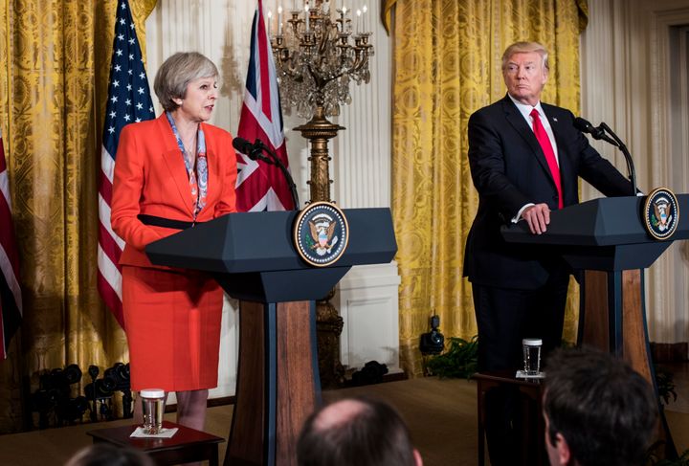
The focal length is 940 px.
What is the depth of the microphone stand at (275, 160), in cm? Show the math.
Edge pixels: (253, 144), (299, 200)
Real span parallel to the image plane ≈ 23.8 cm
Span in pixels = √((299 - 253)² + (200 - 144)²) = 72 px
Depth = focal length · real span / span in pixels = 940 · 23.8 / 72 = 310.7 cm
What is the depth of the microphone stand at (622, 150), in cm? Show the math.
Edge pixels: (599, 123), (637, 190)
Real span parallel to the image plane ≈ 30.2 cm
Span in pixels = √((637 - 599)² + (190 - 123)²) = 77 px
Depth = focal length · real span / span in pixels = 940 · 30.2 / 77 = 368.7 cm
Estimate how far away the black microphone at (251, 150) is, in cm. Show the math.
Edge pixels: (233, 145), (275, 155)
Real span parallel to the image plane ≈ 14.6 cm
Span in pixels = √((275 - 233)² + (155 - 145)²) = 43 px
Depth = focal length · real span / span in pixels = 940 · 14.6 / 43 = 319.2 cm
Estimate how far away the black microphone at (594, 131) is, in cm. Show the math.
Edge pixels: (574, 125), (620, 141)
Real span parallel to the image plane ≈ 19.4 cm
Span in pixels = √((620 - 574)² + (141 - 125)²) = 49 px
Depth = focal length · real span / span in pixels = 940 · 19.4 / 49 = 372.2 cm
